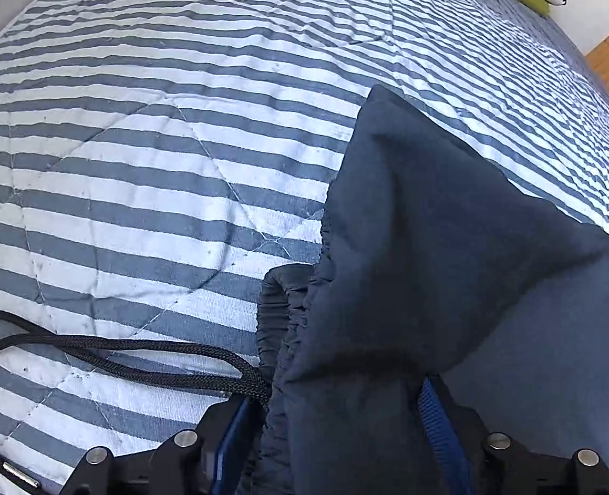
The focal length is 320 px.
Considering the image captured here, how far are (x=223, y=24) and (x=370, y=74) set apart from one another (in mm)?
127

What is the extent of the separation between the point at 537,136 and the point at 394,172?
0.254m

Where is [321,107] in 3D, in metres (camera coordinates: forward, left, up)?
(0.195, -0.009, 0.090)

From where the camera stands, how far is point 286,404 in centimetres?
10.3

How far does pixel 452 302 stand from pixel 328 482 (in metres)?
0.092

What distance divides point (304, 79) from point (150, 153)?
113mm

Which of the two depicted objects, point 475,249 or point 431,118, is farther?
point 431,118

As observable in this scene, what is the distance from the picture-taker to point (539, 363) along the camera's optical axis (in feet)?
0.439

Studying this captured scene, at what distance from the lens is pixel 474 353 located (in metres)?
0.133

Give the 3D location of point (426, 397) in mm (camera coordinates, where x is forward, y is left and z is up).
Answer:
(100, -42, -52)

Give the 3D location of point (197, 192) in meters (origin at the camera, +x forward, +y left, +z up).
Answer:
(0.155, 0.053, 0.028)

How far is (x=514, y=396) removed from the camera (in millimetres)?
126

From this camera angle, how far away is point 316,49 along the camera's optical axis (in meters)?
0.221

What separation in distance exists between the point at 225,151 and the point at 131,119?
6.5cm

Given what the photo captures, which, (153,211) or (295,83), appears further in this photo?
(295,83)

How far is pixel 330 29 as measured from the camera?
9.43 inches

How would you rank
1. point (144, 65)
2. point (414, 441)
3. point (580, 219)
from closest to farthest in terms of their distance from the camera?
point (414, 441), point (144, 65), point (580, 219)

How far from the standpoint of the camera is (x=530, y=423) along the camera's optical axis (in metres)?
0.121

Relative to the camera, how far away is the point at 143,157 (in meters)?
0.155

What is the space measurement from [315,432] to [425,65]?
0.299 m

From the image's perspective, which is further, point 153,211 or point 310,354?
point 153,211

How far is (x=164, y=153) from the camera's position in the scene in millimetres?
159

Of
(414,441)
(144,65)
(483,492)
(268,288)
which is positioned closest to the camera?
(483,492)
